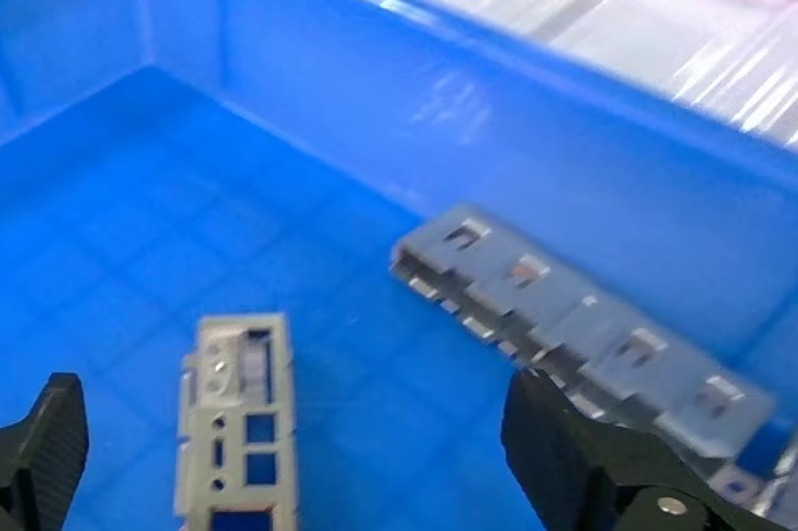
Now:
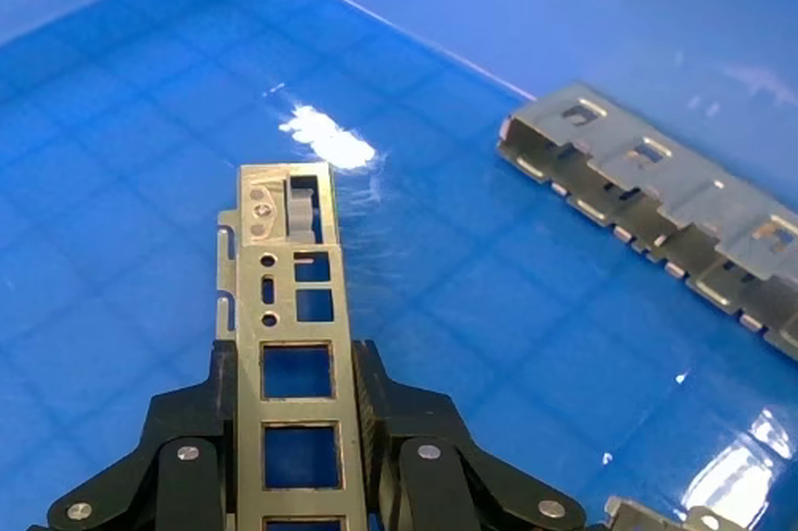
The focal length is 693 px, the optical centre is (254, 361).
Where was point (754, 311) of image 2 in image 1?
[627, 425]
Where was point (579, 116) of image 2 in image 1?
[463, 237]
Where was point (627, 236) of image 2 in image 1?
[512, 350]
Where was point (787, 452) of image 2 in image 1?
out of view
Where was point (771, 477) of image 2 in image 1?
out of view
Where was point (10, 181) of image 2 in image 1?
out of view
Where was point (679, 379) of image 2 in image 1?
hidden
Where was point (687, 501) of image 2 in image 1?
out of view
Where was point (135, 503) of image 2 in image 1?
on the gripper
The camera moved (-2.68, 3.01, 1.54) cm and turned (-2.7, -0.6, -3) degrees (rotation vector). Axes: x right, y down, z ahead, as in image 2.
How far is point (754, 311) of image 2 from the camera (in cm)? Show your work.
Same point in image 1: (627, 425)
Lens distortion: small
With the camera's turn undone = (627, 425) rotated by (2.7, 0.6, 3) degrees = (632, 412)
Disparity in x = 632 - 754 = -122 px
Pixels from centre = 632 - 254 = 378 px
Depth = (focal length * move right - pixels from centre * move ahead) / disparity = (693 * (-2.68) - 378 * 1.54) / (-122) = (-1857.24 - 582.12) / (-122) = -2439.36 / (-122) = 20.0 cm
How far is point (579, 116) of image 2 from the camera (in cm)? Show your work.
Same point in image 1: (463, 237)
Lens distortion: small
With the camera's turn undone = (463, 237) rotated by (2.7, 0.6, 3) degrees = (480, 214)
Disparity in x = 480 - 579 = -99 px
Pixels from centre = 480 - 254 = 226 px
Depth = (focal length * move right - pixels from centre * move ahead) / disparity = (693 * (-2.68) - 226 * 1.54) / (-99) = (-1857.24 - 348.04) / (-99) = -2205.28 / (-99) = 22.3 cm
